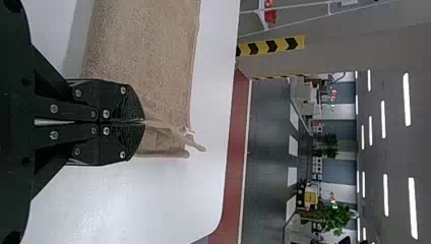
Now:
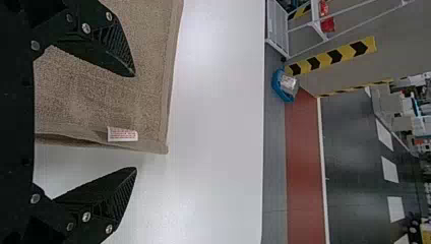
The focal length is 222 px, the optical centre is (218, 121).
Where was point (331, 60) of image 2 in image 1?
[268, 49]
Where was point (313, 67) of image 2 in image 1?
[252, 52]
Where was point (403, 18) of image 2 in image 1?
[326, 26]
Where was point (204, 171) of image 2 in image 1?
[191, 160]
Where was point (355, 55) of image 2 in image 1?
[287, 49]
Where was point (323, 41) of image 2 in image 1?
[264, 29]
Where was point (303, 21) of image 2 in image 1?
[251, 7]
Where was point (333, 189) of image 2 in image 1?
[252, 160]
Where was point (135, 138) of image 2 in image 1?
moved
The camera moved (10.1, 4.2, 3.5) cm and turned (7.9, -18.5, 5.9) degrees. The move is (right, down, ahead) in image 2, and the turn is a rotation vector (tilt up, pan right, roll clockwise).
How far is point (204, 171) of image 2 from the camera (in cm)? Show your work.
Same point in image 1: (191, 160)
Lens distortion: small
With the camera's turn undone = (191, 160) rotated by (-7.9, 18.5, -5.9) degrees = (270, 193)
Parallax in x = 270 − 204 = 66 px
Pixels from centre = 270 − 218 = 52 px
Depth = (focal length × move right − pixels from centre × move ahead) ÷ parallax = (222 × 10.1 − 52 × 3.5) ÷ 66 = (2242.2 − 182) ÷ 66 = 2060.2 ÷ 66 = 31.2 cm
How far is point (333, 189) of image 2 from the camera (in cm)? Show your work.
Same point in image 1: (252, 160)
Lens distortion: small
With the camera's turn undone = (252, 160) rotated by (-7.9, 18.5, -5.9) degrees = (341, 191)
Parallax in x = 341 − 333 = 8 px, too small to triangulate
Depth by eye ≈ 282.1 cm
